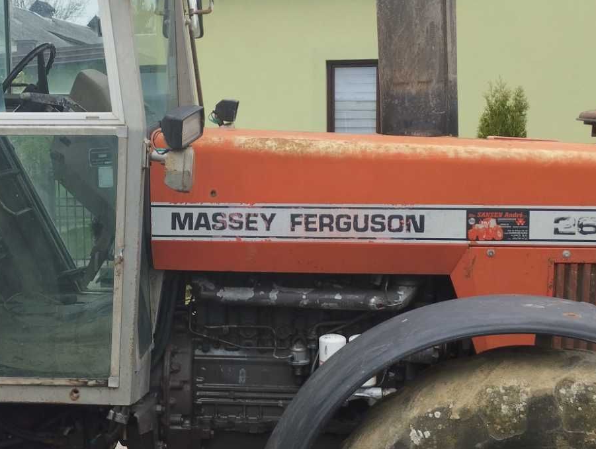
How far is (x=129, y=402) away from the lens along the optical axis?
3.19m

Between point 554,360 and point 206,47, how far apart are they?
36.2 ft

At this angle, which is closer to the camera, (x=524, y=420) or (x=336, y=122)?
(x=524, y=420)

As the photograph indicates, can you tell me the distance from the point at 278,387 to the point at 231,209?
0.57 meters

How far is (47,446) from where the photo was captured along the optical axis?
349 cm

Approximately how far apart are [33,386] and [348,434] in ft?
3.01

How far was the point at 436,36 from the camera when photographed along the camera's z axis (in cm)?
379

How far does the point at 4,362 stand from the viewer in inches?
126

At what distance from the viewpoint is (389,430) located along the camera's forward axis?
8.97 ft

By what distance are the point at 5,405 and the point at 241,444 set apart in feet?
2.42

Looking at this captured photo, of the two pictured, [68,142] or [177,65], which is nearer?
[68,142]

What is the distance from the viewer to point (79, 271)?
3.19 m

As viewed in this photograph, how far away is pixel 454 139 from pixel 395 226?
0.34 m

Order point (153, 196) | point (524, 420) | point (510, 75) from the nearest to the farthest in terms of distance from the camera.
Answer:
1. point (524, 420)
2. point (153, 196)
3. point (510, 75)

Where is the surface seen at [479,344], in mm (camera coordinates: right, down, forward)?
(488, 324, 3102)

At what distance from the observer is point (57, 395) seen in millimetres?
3194

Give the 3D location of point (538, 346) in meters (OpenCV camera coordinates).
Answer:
(0.60, 0.30, 2.88)

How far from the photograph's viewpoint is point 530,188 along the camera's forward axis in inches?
130

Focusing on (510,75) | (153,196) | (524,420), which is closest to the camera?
(524,420)

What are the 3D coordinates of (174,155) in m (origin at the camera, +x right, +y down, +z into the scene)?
(-0.33, -0.18, 3.01)

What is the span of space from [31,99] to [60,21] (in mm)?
232

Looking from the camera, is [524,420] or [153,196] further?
[153,196]

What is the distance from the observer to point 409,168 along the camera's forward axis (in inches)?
129
